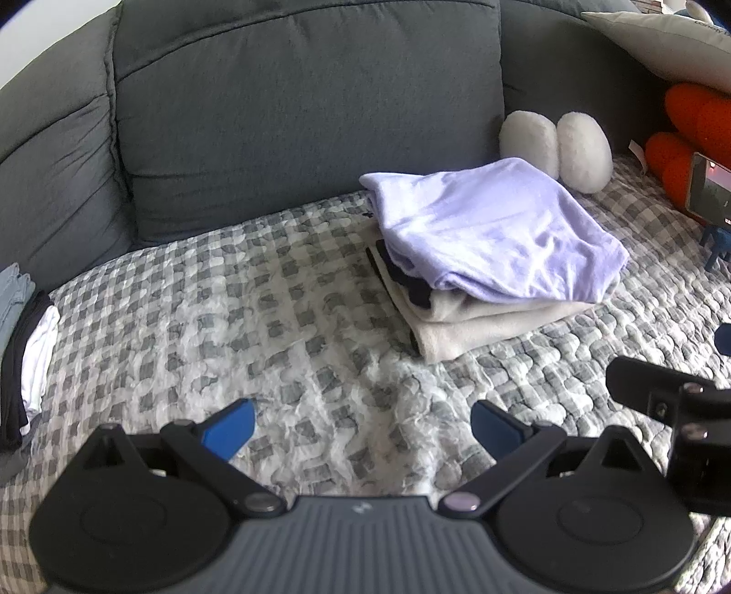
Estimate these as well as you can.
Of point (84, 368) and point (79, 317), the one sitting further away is point (79, 317).
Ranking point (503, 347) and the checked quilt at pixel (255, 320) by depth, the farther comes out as the checked quilt at pixel (255, 320).
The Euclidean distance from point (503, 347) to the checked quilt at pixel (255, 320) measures 22 centimetres.
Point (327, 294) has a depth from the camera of 31 centimetres.
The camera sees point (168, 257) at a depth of 39 centimetres.
